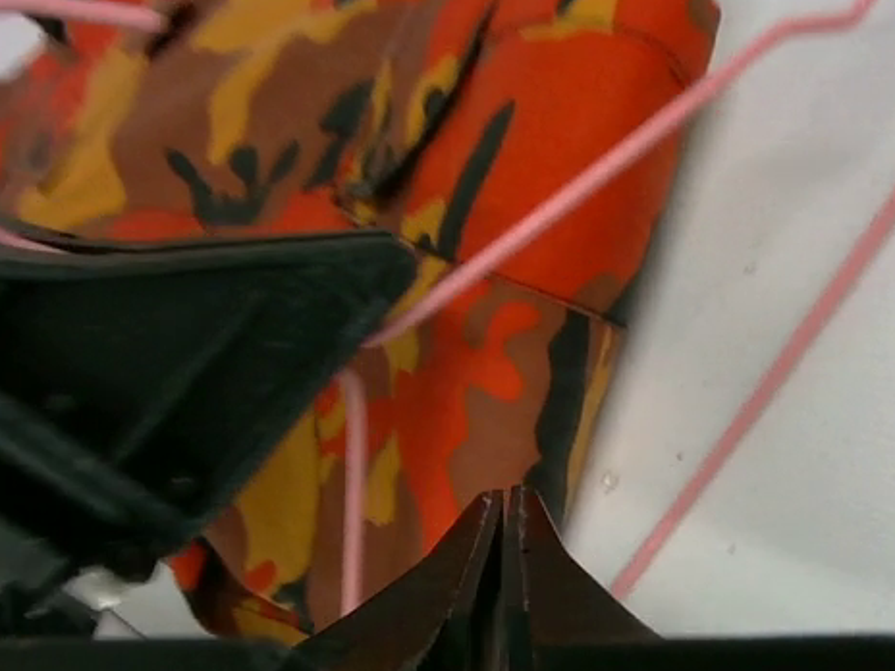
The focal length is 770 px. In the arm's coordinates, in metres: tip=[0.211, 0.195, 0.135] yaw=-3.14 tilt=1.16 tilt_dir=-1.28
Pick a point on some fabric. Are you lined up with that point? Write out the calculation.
Fabric: pixel (421, 114)
Spot straight below the gripper: (710, 526)
Error right in the picture ≈ -0.078 m
Error up in the picture ≈ 0.144 m
Picture right, in the arm's axes = (cos(yaw), sin(yaw)) = (cos(-3.14), sin(-3.14)) = (-1.000, -0.002)
Picture up, in the arm's axes = (-sin(yaw), cos(yaw)) = (0.002, -1.000)
Move = error right × picture right + error up × picture up = -0.078 × (-1.000, -0.002) + 0.144 × (0.002, -1.000) = (0.078, -0.144) m
Goal = tip + move = (0.211, 0.195) + (0.078, -0.144) = (0.289, 0.051) m
Distance to move = √(0.078² + (-0.144)²) = 0.164 m
Lined up (within 0.02 m)? 0.164 ≥ 0.02, so no
